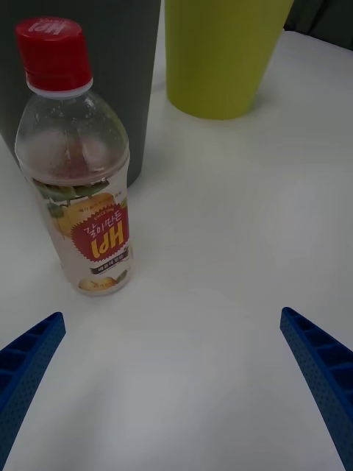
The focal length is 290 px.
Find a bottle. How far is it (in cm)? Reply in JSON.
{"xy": [78, 169], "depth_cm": 16.2}
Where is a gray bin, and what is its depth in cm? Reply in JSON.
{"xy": [124, 44], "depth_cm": 22.2}
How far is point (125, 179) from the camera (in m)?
0.196
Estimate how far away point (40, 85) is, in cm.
13.9
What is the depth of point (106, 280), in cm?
25.7
